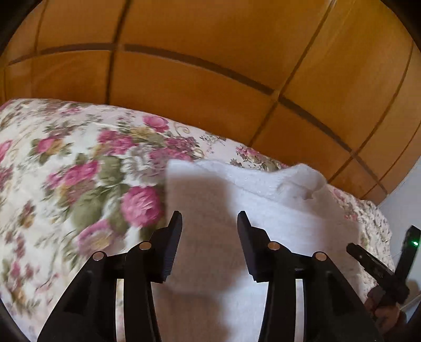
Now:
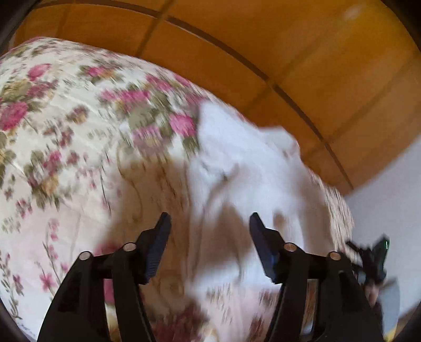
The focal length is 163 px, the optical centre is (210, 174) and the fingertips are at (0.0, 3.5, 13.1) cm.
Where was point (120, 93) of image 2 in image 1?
[64, 174]
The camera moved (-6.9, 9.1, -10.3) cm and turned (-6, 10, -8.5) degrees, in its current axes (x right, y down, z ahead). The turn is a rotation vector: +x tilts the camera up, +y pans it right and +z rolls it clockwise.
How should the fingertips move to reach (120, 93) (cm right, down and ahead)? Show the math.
Match in image 1: (64, 174)
Lens distortion: too large to triangulate
Depth by eye ≈ 22.1 cm
Right of the camera ≈ -15.3 cm
Down from the camera ≈ -13.9 cm
From the fingertips = (right, down, depth) − fingertips = (-15.3, -13.9, 22.1) − (0.0, 3.5, 13.1) = (-15.3, -17.4, 9.0) cm
Between the fingers? no
